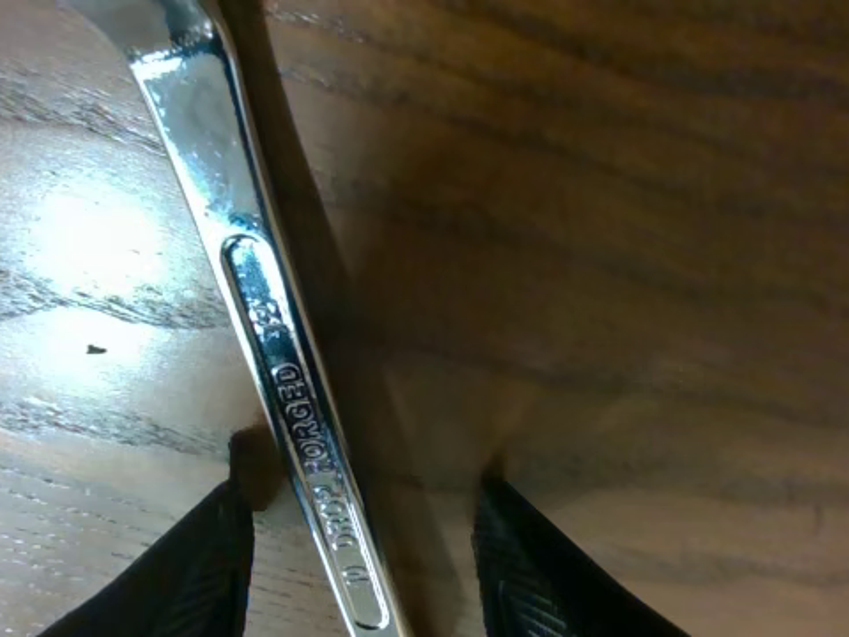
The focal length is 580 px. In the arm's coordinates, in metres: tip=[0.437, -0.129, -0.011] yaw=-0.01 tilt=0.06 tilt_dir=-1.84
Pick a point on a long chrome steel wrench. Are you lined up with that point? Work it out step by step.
Long chrome steel wrench: at (287, 390)
Where the gripper would land: (359, 526)
Error right in the image ~ -0.010 m
Error up in the image ~ 0.027 m
Image right, in the arm's axes = (cos(yaw), sin(yaw)) = (cos(-0.01), sin(-0.01)) = (1.000, -0.010)
Image up, in the arm's axes = (-sin(yaw), cos(yaw)) = (0.010, 1.000)
Move = error right * image right + error up * image up = -0.010 * (1.000, -0.010) + 0.027 * (0.010, 1.000) = (-0.010, 0.027) m
Target = tip + move = (0.437, -0.129) + (-0.010, 0.027) = (0.427, -0.102) m
Length of the move = sqrt((-0.010)**2 + 0.027**2) = 0.029 m
Lined up (within 0.02 m)? 0.029 >= 0.02, so no
